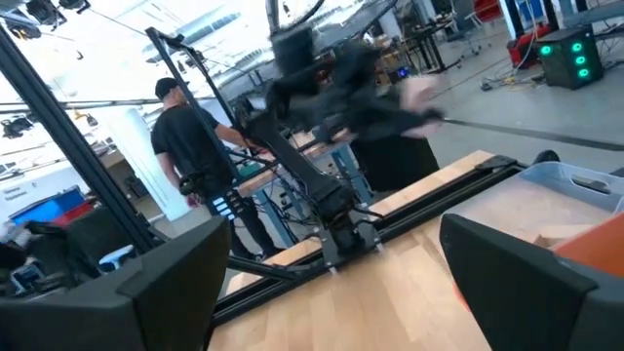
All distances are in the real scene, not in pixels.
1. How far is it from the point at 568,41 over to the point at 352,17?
2.85m.
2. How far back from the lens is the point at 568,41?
2.73m.
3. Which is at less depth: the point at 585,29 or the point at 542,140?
The point at 542,140.
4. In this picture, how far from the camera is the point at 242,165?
2.11m.
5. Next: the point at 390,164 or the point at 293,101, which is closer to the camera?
The point at 293,101.
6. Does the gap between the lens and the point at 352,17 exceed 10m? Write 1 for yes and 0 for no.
0
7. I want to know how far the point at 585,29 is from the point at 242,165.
3.10m.
